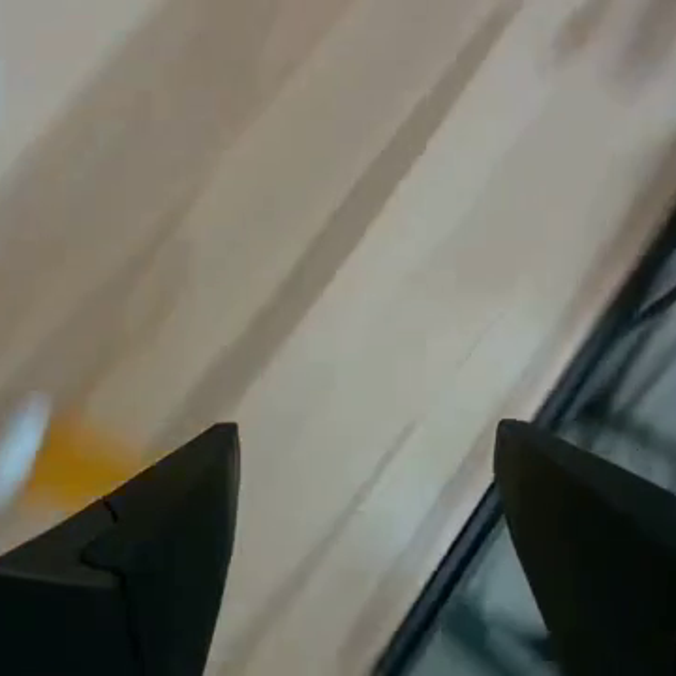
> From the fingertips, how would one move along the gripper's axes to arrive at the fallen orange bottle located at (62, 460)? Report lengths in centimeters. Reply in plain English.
Shift 9.4 cm left, 5.1 cm down and 8.0 cm forward.
